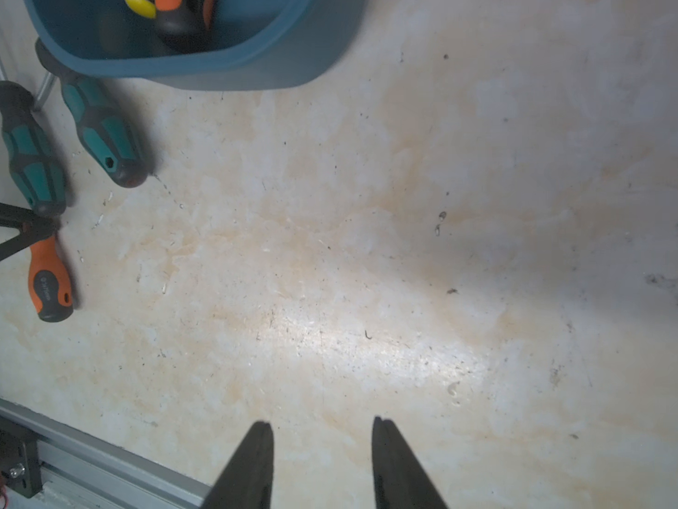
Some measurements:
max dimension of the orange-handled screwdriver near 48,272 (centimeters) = 6.0
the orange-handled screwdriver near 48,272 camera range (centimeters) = 24.2
